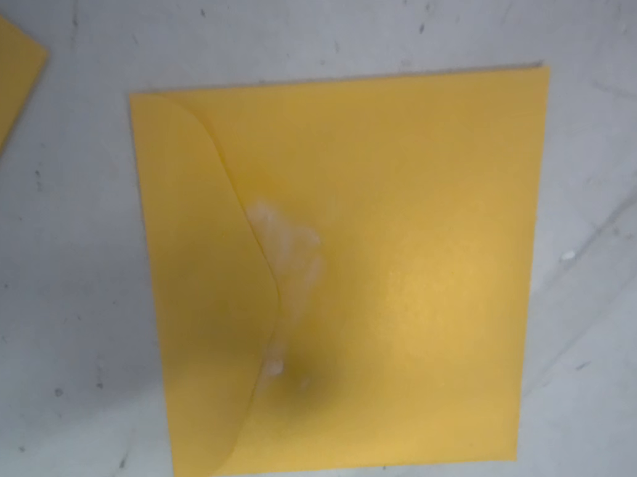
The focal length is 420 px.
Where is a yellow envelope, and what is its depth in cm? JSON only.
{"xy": [337, 277], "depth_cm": 12.1}
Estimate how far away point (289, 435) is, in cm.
13.3
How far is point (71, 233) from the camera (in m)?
0.12
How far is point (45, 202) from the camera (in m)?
0.12
